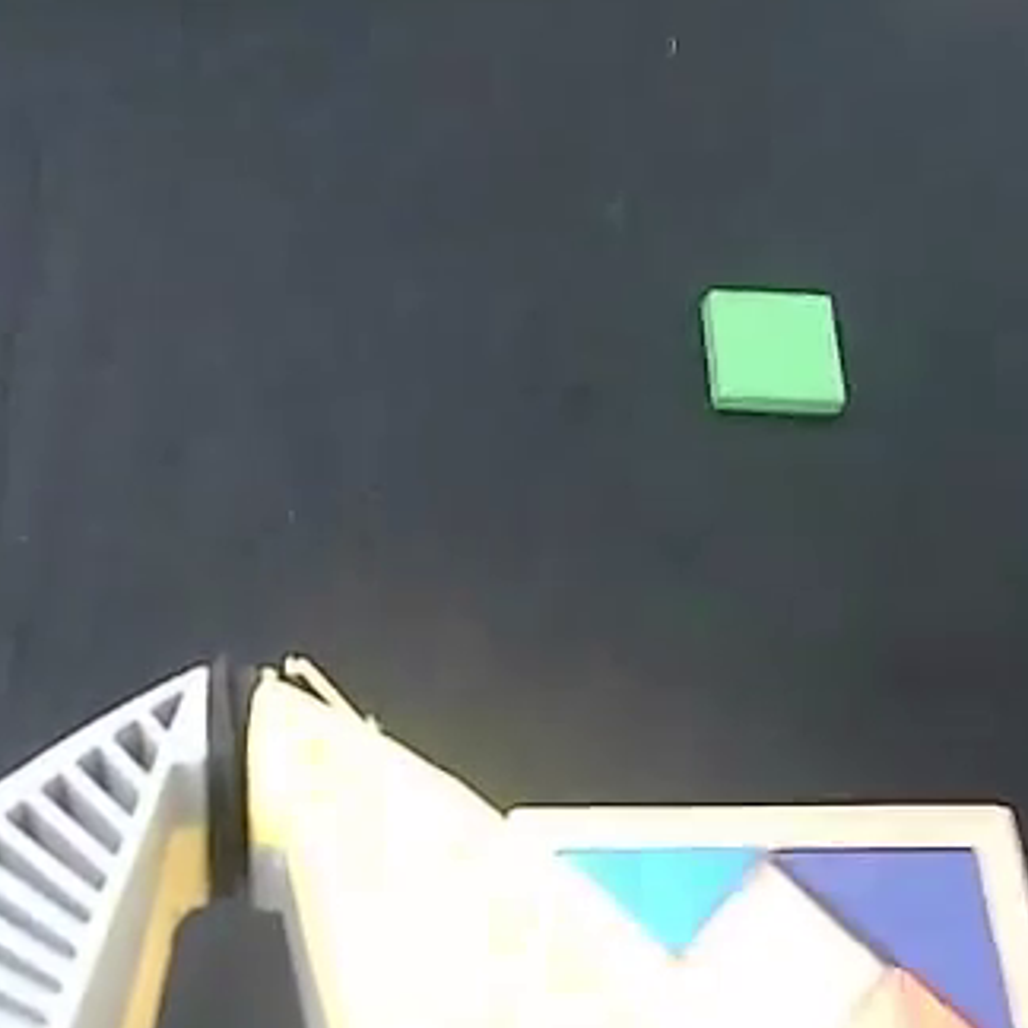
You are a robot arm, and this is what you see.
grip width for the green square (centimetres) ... 3.8
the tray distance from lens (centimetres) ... 34.9
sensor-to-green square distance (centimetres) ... 41.5
